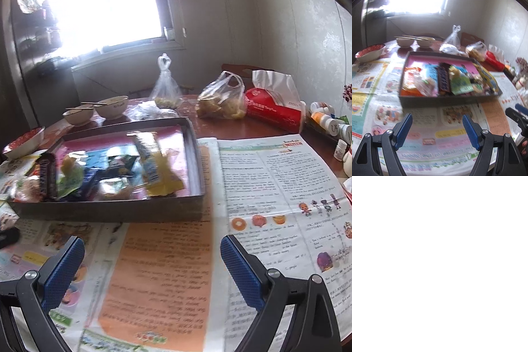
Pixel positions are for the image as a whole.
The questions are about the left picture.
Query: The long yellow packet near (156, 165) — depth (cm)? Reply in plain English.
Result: Measured from the camera, the long yellow packet near (156, 165) is 17.8 centimetres away.
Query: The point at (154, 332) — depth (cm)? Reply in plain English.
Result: Measured from the camera, the point at (154, 332) is 10.1 centimetres away.
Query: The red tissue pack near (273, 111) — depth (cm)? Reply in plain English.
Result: Measured from the camera, the red tissue pack near (273, 111) is 38.3 centimetres away.
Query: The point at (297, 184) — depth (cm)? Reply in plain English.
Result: Measured from the camera, the point at (297, 184) is 23.1 centimetres away.
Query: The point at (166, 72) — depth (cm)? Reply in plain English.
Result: Measured from the camera, the point at (166, 72) is 47.6 centimetres away.
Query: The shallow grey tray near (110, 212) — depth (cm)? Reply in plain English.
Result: Measured from the camera, the shallow grey tray near (110, 212) is 18.3 centimetres away.
